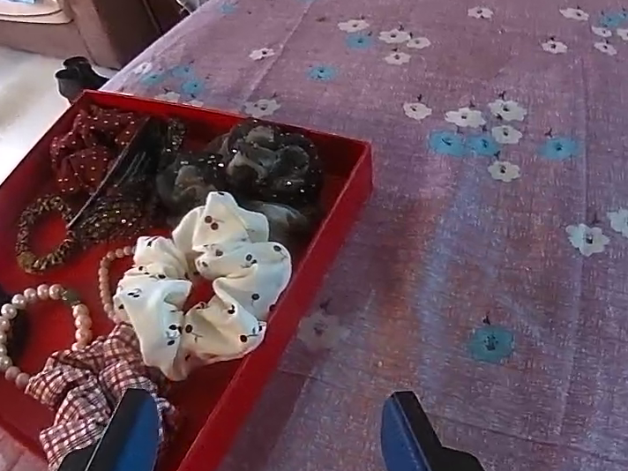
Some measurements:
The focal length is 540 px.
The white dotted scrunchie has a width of 7.6 centimeters.
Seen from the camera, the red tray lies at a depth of 23.0 centimeters.
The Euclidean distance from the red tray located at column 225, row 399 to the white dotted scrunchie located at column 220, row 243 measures 7.1 centimeters.
